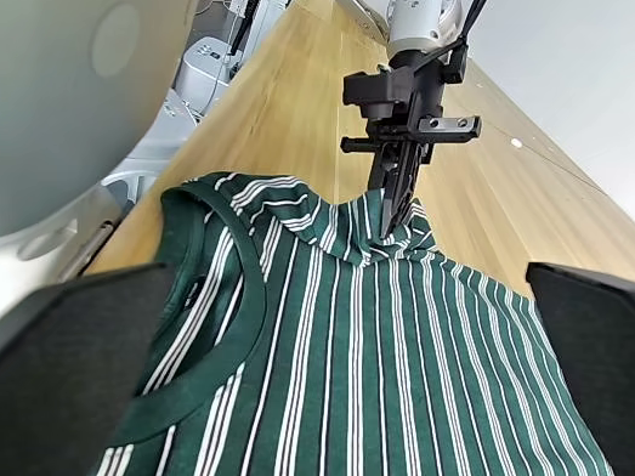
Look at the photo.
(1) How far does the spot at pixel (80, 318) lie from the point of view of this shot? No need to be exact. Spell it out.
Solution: six centimetres
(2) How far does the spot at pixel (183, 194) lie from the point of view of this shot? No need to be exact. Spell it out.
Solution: twenty-five centimetres
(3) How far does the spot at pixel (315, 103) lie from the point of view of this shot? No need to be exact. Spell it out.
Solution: fifty-one centimetres
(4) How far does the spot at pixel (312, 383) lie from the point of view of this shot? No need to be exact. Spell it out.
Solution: twenty-one centimetres
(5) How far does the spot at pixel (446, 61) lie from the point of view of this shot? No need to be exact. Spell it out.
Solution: twenty-nine centimetres
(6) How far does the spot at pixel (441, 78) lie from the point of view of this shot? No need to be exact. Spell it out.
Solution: twenty-nine centimetres
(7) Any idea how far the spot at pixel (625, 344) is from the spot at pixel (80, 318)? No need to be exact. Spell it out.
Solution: ten centimetres
